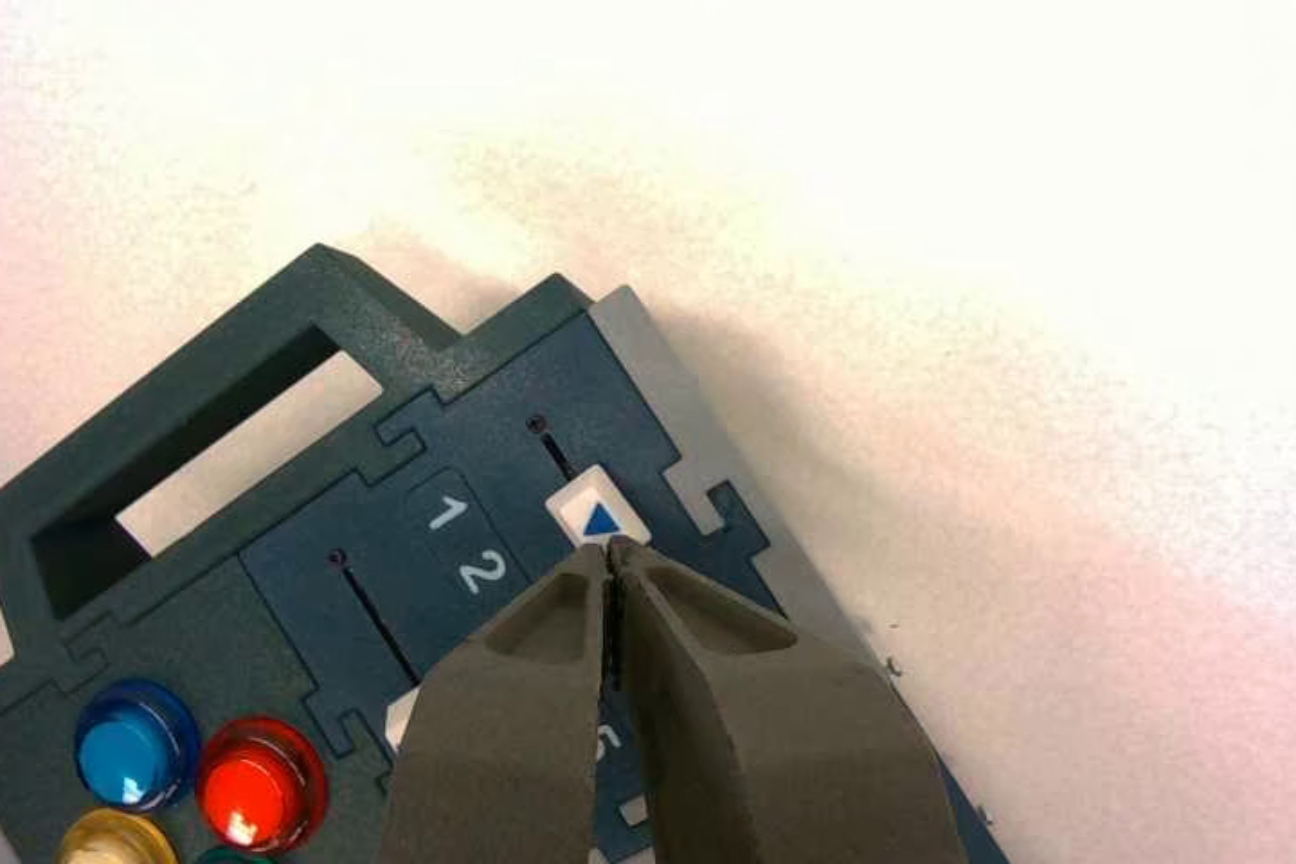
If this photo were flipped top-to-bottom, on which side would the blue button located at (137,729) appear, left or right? left
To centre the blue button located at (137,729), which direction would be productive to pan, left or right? left
